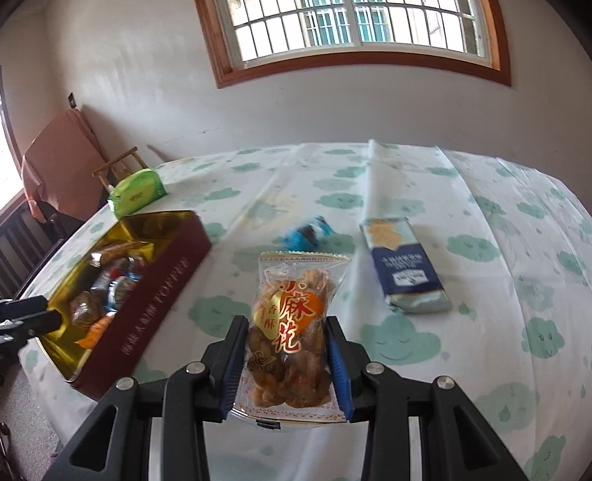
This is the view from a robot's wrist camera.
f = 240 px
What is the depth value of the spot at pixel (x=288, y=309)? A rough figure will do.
11 cm

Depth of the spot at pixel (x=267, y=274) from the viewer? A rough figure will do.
14 cm

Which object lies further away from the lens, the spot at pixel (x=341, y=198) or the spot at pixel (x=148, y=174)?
The spot at pixel (x=148, y=174)

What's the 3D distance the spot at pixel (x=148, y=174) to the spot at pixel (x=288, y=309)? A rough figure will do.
50 cm

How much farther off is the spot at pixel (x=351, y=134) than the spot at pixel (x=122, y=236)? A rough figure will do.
80 cm

